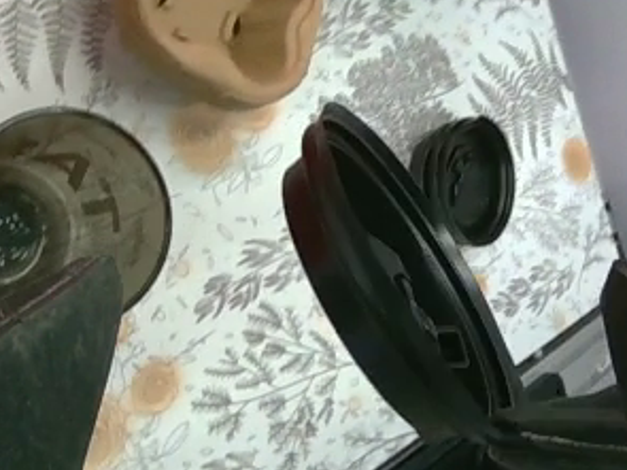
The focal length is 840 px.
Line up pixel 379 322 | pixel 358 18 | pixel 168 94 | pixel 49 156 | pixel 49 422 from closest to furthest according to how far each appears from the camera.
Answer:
pixel 49 422, pixel 379 322, pixel 49 156, pixel 168 94, pixel 358 18

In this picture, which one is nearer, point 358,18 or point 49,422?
point 49,422

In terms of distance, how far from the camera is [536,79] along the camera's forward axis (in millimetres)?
681

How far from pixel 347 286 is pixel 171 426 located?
31.2cm

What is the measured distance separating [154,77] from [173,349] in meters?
0.150

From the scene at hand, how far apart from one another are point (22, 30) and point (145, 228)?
0.134m

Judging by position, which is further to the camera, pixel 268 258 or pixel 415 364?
pixel 268 258

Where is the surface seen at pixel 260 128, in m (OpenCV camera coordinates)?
(-0.032, -0.065, 0.508)

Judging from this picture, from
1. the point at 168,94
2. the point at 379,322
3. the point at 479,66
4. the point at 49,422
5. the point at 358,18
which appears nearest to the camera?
the point at 49,422

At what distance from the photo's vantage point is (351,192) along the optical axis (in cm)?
21.5

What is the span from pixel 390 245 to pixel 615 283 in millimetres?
86

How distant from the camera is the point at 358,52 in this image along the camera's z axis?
0.561 m

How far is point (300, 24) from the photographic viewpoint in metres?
0.447

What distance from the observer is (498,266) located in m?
0.631

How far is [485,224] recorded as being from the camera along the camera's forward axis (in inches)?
23.44

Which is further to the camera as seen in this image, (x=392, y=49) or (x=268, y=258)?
(x=392, y=49)

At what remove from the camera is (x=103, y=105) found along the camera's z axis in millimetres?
448

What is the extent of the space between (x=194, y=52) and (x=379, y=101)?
19.3 cm

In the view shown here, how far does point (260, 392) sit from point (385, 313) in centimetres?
33.5

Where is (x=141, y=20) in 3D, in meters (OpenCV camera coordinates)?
(-0.080, -0.101, 0.392)

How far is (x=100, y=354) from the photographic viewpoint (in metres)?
0.145

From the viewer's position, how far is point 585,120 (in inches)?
29.95

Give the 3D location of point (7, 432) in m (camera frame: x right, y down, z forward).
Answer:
(-0.038, 0.025, 0.109)
